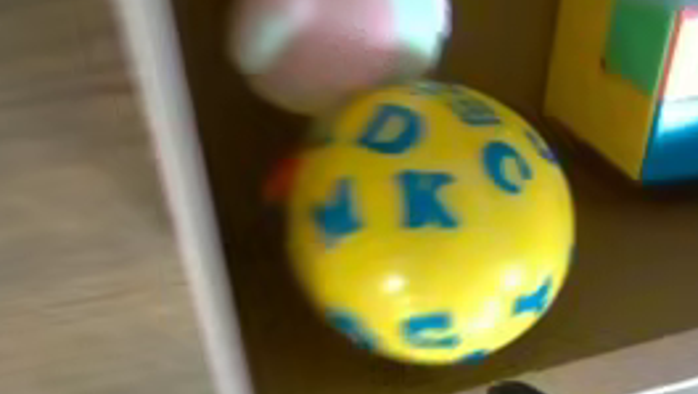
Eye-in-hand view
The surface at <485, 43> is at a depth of 273 mm.
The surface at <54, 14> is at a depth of 228 mm.
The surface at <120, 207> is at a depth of 266 mm.
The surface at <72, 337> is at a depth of 286 mm.
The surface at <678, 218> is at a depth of 264 mm.
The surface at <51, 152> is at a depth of 249 mm.
